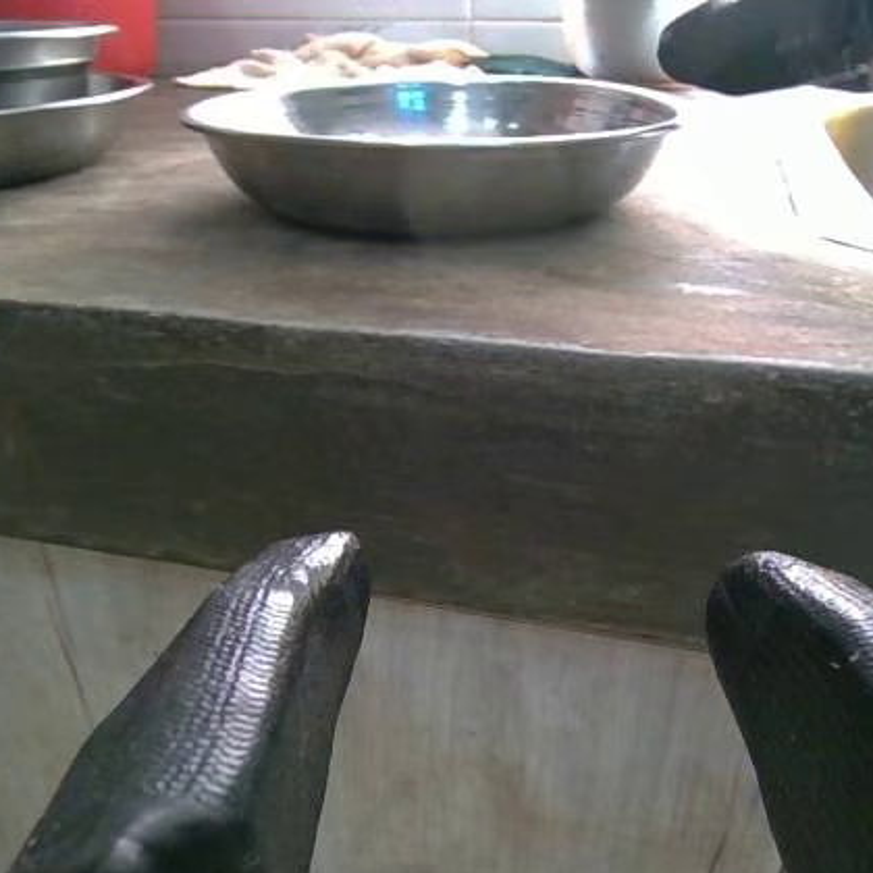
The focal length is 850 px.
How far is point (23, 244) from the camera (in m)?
0.257
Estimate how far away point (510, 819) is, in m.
0.312
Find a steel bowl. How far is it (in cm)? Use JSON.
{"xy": [422, 161], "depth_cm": 22.0}
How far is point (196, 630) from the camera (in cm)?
7.3
